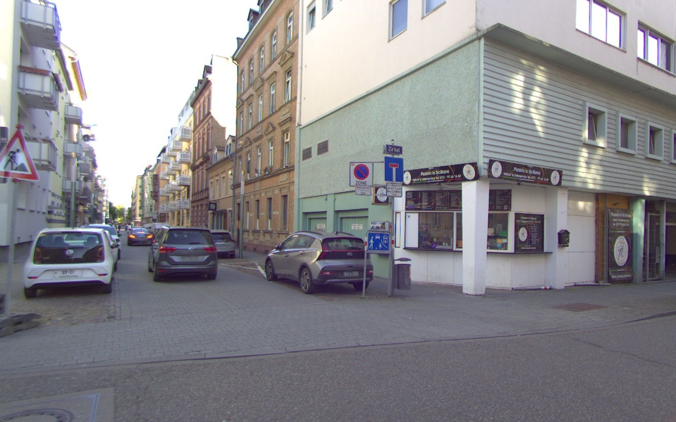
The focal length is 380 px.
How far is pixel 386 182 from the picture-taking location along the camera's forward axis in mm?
9387

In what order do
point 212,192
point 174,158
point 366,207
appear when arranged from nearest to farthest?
1. point 366,207
2. point 212,192
3. point 174,158

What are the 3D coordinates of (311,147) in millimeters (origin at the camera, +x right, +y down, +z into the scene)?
(-1194, -2776, 17645)

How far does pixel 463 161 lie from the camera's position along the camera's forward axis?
986 cm

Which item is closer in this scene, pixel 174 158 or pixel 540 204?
pixel 540 204

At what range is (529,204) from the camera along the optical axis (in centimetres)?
1140

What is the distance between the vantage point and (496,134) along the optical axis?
32.4 ft

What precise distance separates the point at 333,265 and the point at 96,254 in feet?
17.6

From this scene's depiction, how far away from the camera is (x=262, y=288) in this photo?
9.86 metres

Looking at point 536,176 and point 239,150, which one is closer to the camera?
point 536,176

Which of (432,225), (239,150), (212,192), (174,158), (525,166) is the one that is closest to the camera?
(525,166)

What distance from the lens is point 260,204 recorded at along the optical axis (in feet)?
78.2

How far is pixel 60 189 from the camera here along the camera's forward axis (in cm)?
2958

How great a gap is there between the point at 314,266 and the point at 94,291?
16.9ft

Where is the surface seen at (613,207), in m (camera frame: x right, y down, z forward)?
(9.62, -0.10, 13.36)

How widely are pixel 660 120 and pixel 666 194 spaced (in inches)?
105

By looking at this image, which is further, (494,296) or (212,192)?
(212,192)

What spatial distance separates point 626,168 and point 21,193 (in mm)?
24544

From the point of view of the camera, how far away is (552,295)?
946 cm

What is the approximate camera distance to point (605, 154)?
12.5 m

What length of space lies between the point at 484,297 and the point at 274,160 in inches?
603

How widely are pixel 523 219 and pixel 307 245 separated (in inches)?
255

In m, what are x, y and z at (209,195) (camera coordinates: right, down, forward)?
(-12.50, -1.46, 37.27)
